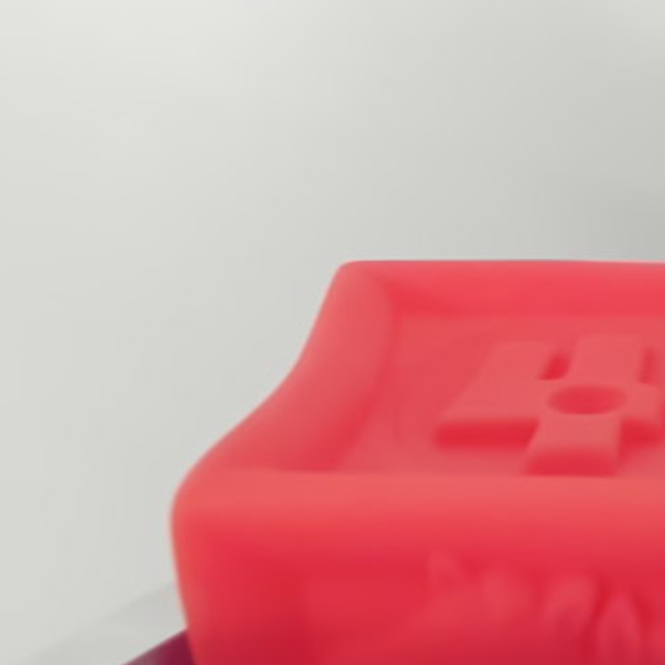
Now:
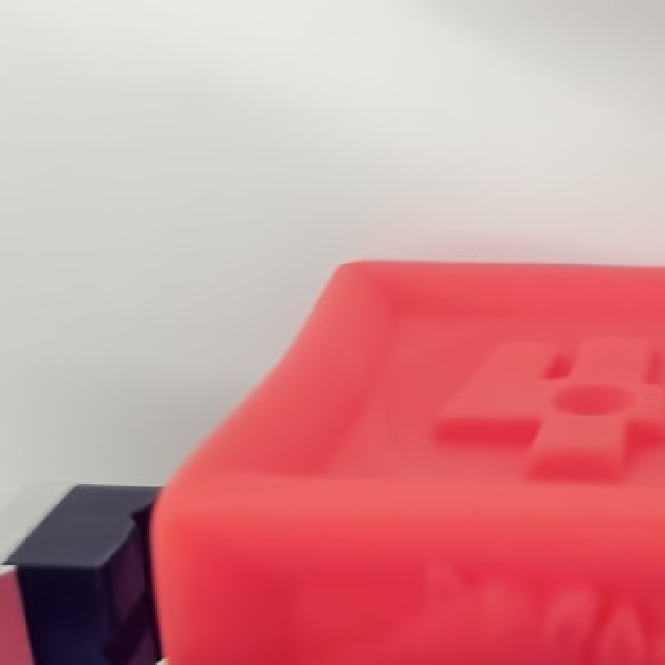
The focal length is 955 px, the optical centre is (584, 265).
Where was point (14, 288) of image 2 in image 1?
[373, 123]
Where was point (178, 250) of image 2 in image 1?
[445, 106]
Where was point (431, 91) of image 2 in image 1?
[558, 36]
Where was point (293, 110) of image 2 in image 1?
[499, 44]
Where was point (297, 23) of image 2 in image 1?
[503, 7]
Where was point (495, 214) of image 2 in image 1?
[584, 91]
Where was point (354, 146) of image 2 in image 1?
[524, 60]
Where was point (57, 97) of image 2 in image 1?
[400, 38]
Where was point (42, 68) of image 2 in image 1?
[395, 26]
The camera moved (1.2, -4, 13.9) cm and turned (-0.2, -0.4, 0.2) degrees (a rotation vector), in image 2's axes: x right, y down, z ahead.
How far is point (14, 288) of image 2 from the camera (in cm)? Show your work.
Same point in image 1: (373, 123)
Lens distortion: small
Without the rotation = (373, 123) rotated by (0.2, 0.4, -0.2) degrees = (379, 121)
Disparity in x = 379 - 14 = 365 px
Pixels from centre = 379 - 584 = -205 px
Depth = (focal length * move right - pixels from centre * move ahead) / disparity = (955 * 1.2 - (-205) * 13.9) / 365 = (1146 - (-2849.5)) / 365 = 3995.5 / 365 = 10.9 cm
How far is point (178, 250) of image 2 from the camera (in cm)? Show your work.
Same point in image 1: (445, 106)
Lens distortion: small
Without the rotation = (445, 106) rotated by (0.2, 0.4, -0.2) degrees = (451, 103)
Disparity in x = 451 - 178 = 273 px
Pixels from centre = 451 - 584 = -133 px
Depth = (focal length * move right - pixels from centre * move ahead) / disparity = (955 * 1.2 - (-133) * 13.9) / 273 = (1146 - (-1848.7)) / 273 = 2994.7 / 273 = 11.0 cm
